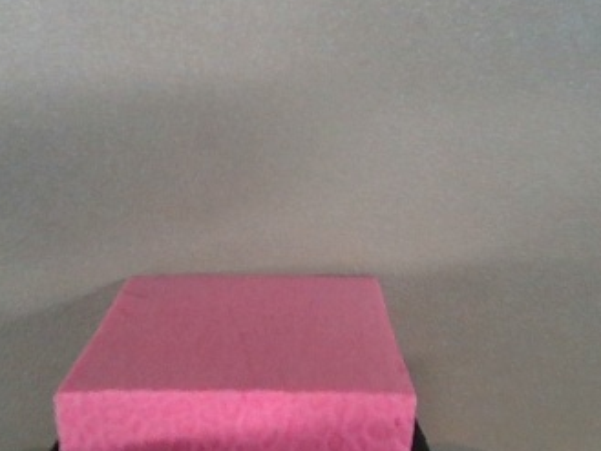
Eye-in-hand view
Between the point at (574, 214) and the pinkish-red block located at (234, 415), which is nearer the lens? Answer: pinkish-red block located at (234, 415)
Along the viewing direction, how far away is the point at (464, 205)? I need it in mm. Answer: 169
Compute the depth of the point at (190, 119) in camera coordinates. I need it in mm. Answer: 160
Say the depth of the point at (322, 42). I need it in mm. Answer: 155
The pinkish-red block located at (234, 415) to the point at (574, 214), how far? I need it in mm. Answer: 100
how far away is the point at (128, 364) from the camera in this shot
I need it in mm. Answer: 122
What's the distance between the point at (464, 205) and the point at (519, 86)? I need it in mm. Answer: 31
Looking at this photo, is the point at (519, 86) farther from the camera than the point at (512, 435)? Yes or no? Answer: No
